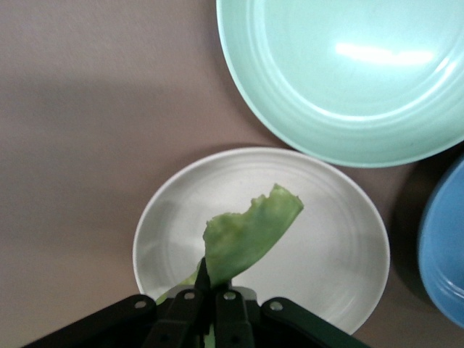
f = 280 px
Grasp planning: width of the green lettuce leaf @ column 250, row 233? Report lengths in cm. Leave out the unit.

2.5

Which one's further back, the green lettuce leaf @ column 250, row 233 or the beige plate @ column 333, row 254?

beige plate

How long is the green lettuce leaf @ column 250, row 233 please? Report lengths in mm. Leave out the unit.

60

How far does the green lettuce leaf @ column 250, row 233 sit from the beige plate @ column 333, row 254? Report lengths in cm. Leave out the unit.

11.7

